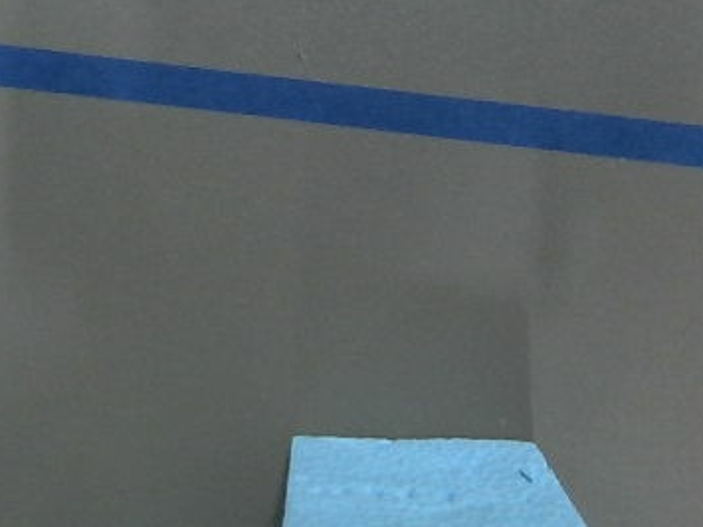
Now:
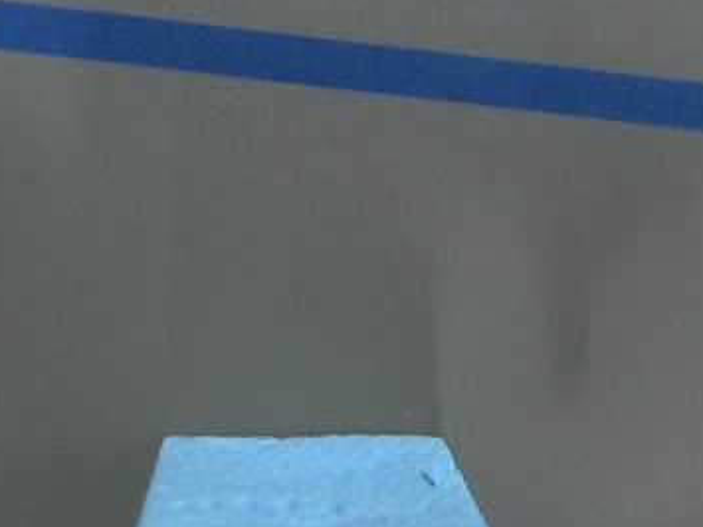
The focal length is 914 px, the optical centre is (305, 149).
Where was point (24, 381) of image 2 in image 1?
[175, 385]
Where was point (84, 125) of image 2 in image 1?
[228, 168]
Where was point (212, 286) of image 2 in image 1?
[336, 307]
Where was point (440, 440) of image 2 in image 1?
[533, 445]
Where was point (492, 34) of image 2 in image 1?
[580, 91]
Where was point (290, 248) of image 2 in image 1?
[402, 275]
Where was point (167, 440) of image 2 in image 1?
[295, 439]
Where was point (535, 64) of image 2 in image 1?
[619, 117]
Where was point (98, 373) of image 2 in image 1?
[237, 380]
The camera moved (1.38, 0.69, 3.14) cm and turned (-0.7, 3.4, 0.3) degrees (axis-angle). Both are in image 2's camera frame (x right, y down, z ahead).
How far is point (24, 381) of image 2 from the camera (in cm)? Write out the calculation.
In image 1: (175, 385)
Lens distortion: small
With the camera's turn undone = (175, 385) rotated by (0.7, -3.4, -0.3) degrees = (121, 376)
Disparity in x = 121 - 24 = 97 px
Pixels from centre = 121 - 305 = -184 px
Depth = (focal length × move right - pixels from centre × move ahead) / disparity = (914 × 1.38 - (-184) × 3.14) / 97 = (1261.32 - (-577.76)) / 97 = 1839.08 / 97 = 19.0 cm
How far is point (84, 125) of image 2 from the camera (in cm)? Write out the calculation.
In image 1: (228, 168)
Lens distortion: small
With the camera's turn undone = (228, 168) rotated by (0.7, -3.4, -0.3) degrees = (173, 157)
Disparity in x = 173 - 84 = 89 px
Pixels from centre = 173 - 305 = -132 px
Depth = (focal length × move right - pixels from centre × move ahead) / disparity = (914 × 1.38 - (-132) × 3.14) / 89 = (1261.32 - (-414.48)) / 89 = 1675.8 / 89 = 18.8 cm
